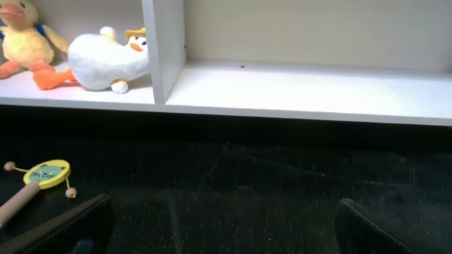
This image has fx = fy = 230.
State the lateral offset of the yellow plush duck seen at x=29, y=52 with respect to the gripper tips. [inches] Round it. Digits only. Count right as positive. -12
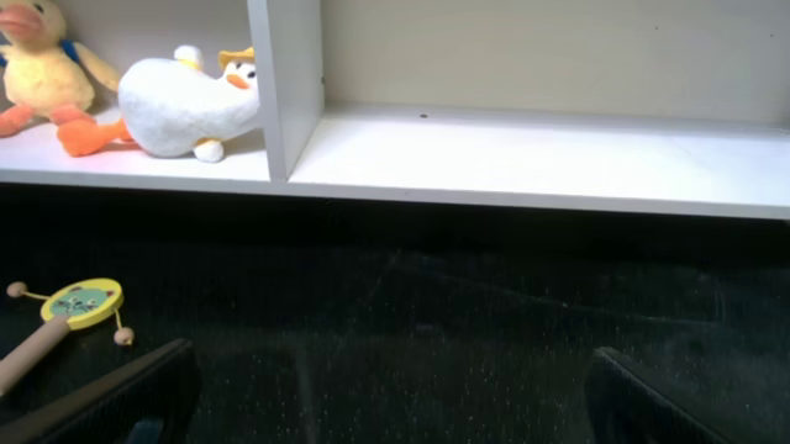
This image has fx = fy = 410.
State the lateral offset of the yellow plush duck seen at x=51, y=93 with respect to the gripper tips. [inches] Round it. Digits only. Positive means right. -12
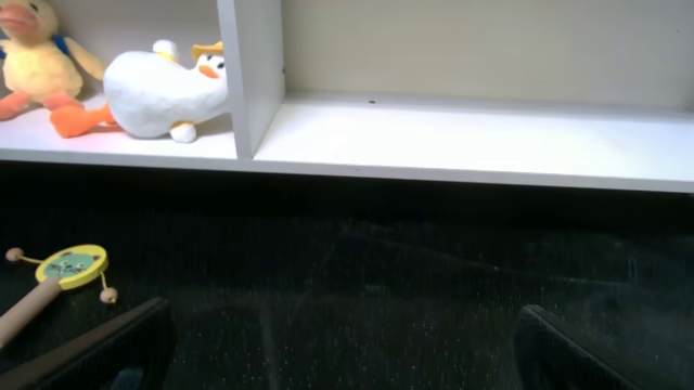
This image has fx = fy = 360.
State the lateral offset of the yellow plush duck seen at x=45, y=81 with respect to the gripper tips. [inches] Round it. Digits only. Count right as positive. -12
